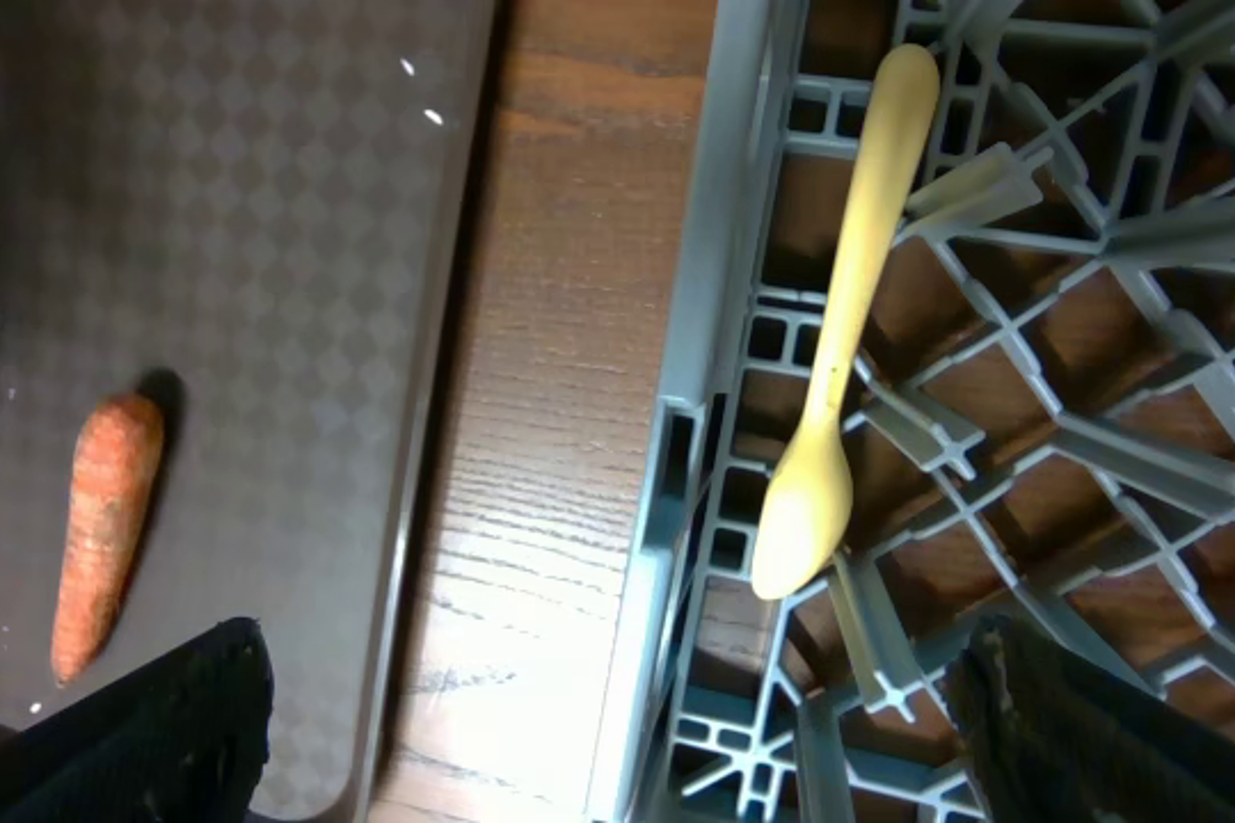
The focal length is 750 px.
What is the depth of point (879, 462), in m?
0.237
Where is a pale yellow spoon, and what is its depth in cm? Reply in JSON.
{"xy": [808, 494], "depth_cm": 20.9}
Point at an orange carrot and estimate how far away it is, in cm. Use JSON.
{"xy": [117, 449], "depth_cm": 26.2}
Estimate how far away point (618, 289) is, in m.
0.246
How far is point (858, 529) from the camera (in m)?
0.241
